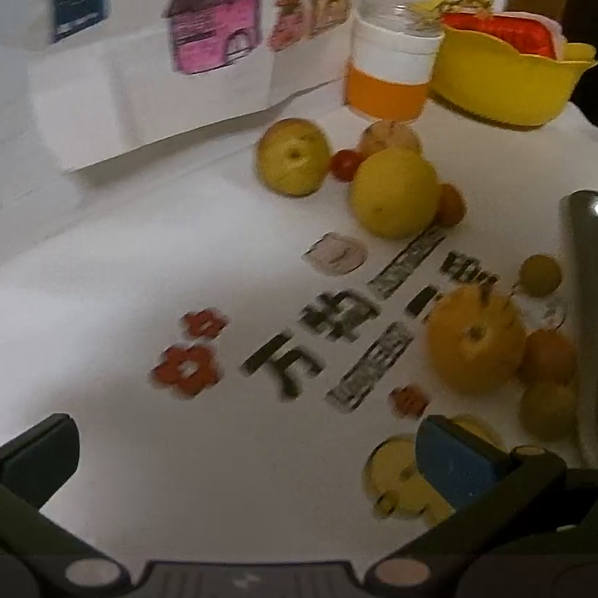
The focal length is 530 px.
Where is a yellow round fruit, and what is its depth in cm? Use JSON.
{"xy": [395, 190], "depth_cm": 30.4}
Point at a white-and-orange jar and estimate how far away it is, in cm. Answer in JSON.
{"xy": [391, 52], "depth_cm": 42.0}
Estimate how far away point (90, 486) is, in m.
0.197
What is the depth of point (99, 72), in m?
0.278
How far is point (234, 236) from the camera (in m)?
0.324
